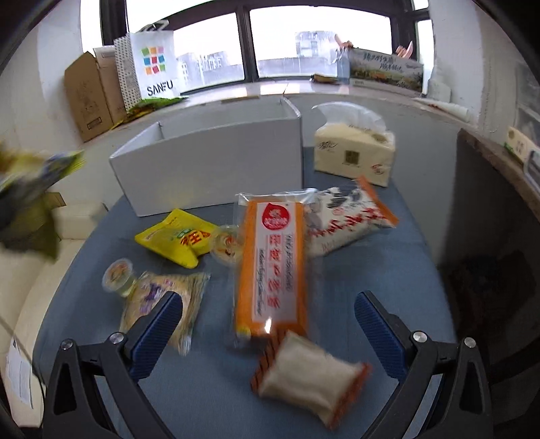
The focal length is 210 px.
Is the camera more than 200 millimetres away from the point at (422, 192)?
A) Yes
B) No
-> A) Yes
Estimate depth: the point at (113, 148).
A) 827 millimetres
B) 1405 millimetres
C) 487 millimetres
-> C) 487 millimetres
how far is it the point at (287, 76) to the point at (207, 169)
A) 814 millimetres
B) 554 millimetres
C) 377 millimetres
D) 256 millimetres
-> A) 814 millimetres
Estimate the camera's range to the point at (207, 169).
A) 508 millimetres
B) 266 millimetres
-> B) 266 millimetres
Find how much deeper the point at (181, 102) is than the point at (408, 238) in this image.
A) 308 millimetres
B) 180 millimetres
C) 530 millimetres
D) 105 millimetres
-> A) 308 millimetres
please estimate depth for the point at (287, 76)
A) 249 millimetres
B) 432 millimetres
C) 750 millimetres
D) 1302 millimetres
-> C) 750 millimetres
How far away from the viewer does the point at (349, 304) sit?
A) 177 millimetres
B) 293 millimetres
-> A) 177 millimetres
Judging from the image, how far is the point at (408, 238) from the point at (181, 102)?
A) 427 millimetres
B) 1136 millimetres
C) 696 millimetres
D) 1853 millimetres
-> C) 696 millimetres
